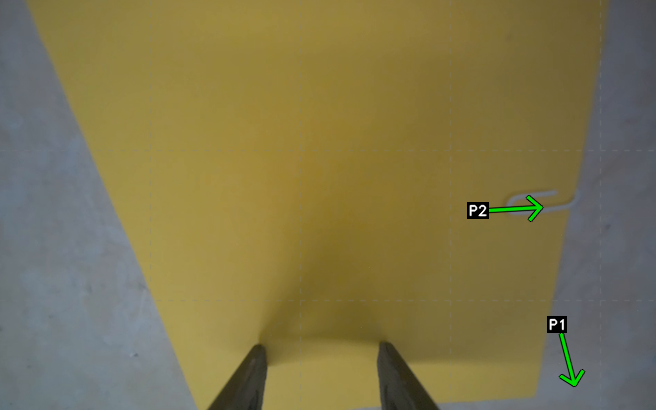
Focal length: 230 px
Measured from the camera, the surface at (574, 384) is 9.1 cm away.
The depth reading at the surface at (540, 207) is 7.4 cm.
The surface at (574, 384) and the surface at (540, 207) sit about 7.6 cm from each other.
